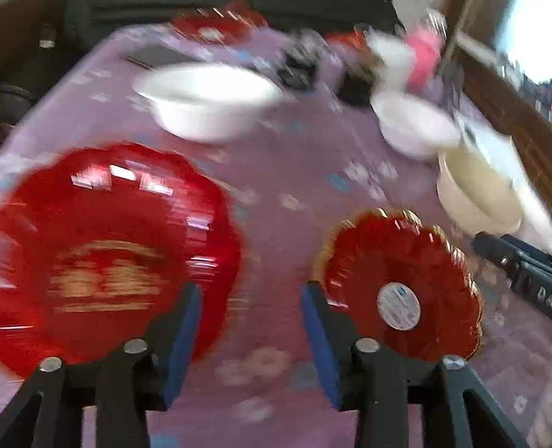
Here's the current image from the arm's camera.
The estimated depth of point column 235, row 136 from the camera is 0.322 meters.
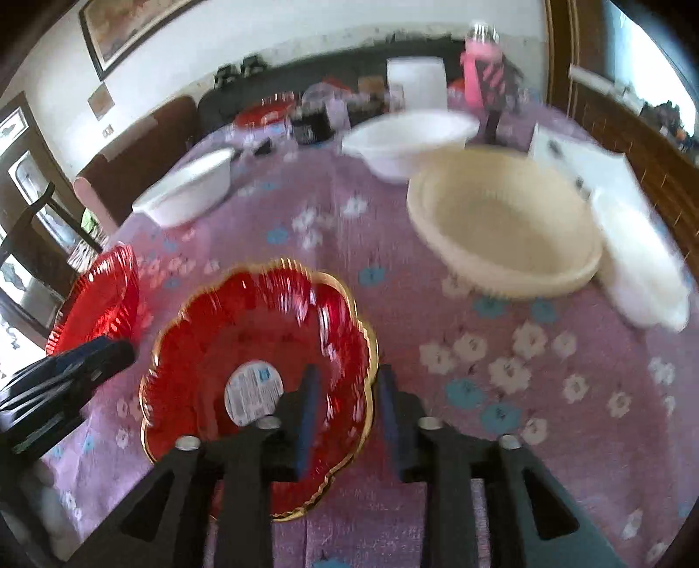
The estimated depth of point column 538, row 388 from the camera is 0.123 meters.
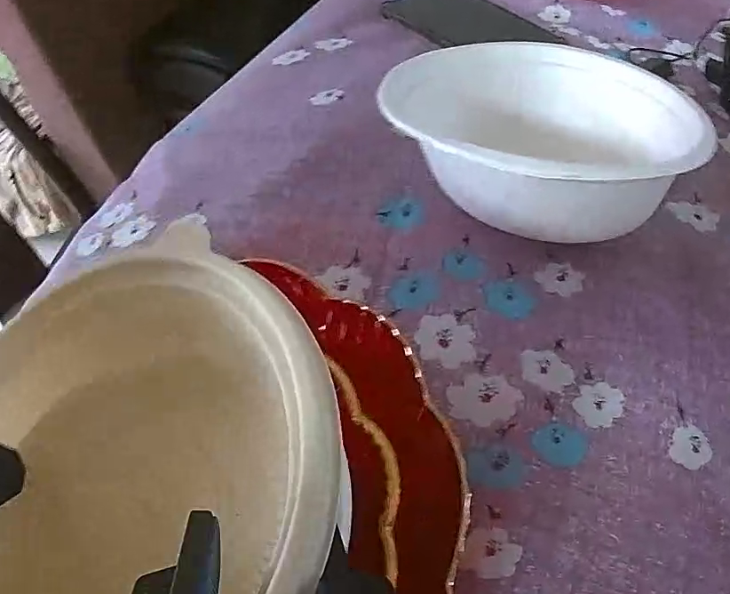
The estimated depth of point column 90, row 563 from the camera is 0.136 meters.
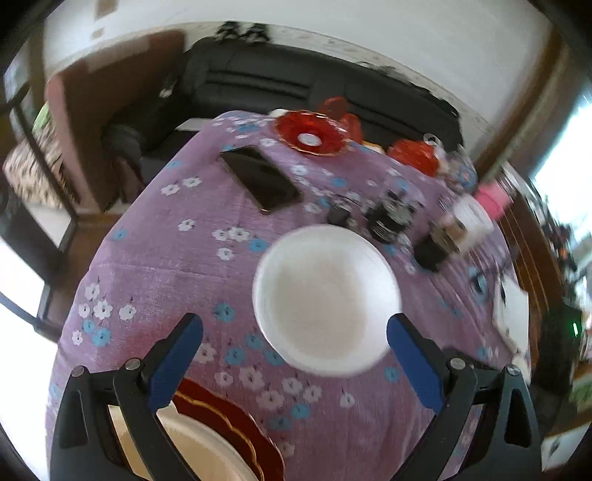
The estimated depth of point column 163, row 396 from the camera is 0.061 meters.
